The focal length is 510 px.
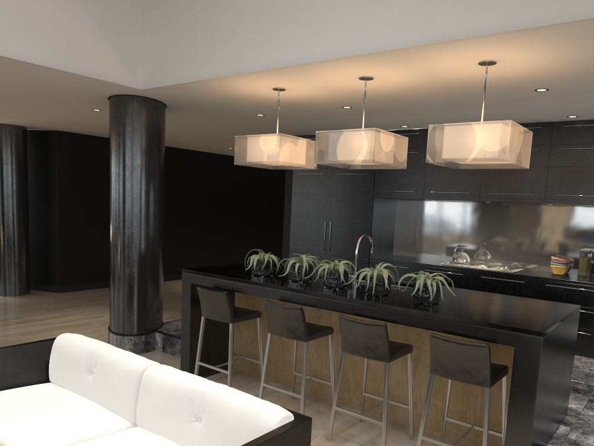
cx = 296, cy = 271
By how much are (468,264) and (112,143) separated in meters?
4.44

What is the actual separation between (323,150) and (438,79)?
3.48 ft

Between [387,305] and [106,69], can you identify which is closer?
[387,305]

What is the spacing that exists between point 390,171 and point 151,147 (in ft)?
10.1

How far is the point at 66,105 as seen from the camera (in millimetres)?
6083

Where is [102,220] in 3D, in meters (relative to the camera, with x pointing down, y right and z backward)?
(-0.94, -3.54, -9.33)

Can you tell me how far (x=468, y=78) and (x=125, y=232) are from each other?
11.9 feet

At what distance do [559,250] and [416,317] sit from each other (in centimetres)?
381

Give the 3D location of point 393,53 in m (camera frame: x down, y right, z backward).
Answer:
(-1.45, 0.64, -3.40)

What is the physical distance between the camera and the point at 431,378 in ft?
10.8

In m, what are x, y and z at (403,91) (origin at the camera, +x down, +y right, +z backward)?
(-1.58, 0.93, -4.49)

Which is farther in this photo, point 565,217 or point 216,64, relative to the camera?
point 565,217

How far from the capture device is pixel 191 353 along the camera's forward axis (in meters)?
4.81

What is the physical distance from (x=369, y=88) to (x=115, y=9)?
2.41m

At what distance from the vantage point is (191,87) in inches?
187

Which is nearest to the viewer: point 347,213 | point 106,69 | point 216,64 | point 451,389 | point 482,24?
point 482,24

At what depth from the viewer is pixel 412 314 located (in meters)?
3.37

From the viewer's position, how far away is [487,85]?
4148 mm

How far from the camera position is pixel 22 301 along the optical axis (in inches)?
317

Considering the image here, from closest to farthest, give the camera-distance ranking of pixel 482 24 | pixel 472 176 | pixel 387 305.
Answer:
pixel 482 24 < pixel 387 305 < pixel 472 176

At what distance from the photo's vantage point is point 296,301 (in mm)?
3956

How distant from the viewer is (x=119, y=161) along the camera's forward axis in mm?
5338

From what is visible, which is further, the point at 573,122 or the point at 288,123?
the point at 288,123
